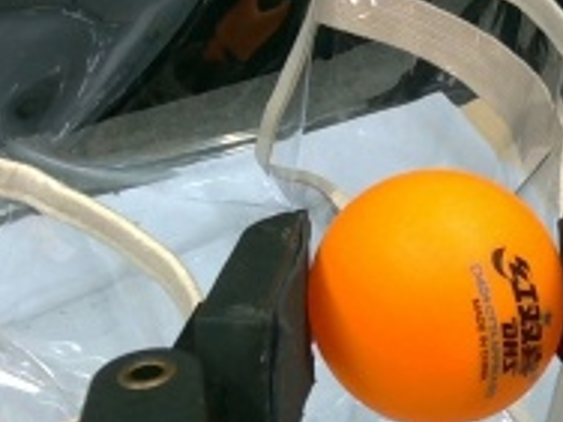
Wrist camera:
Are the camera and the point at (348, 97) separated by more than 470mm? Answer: No
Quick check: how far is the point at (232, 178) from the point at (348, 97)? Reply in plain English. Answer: roughly 83mm
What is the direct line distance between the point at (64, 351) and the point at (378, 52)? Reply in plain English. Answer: Estimated: 224mm.
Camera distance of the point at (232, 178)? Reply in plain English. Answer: It's 383mm away.
